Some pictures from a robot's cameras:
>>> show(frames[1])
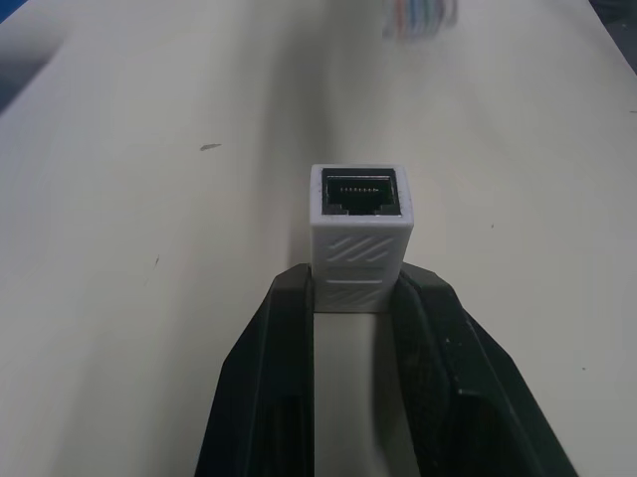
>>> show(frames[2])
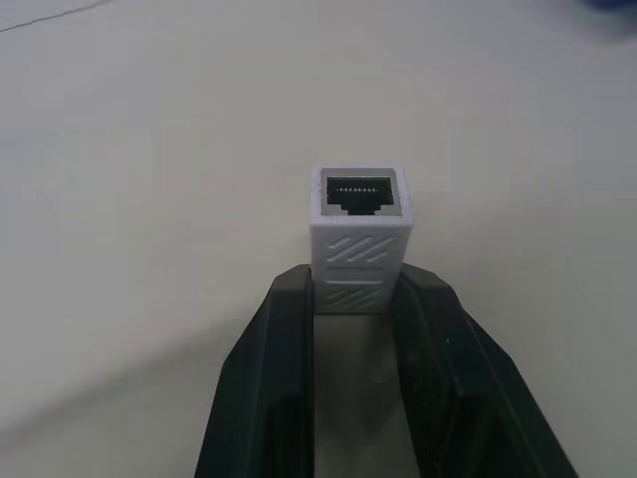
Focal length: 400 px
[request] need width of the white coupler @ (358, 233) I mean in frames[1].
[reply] 1.9 centimeters
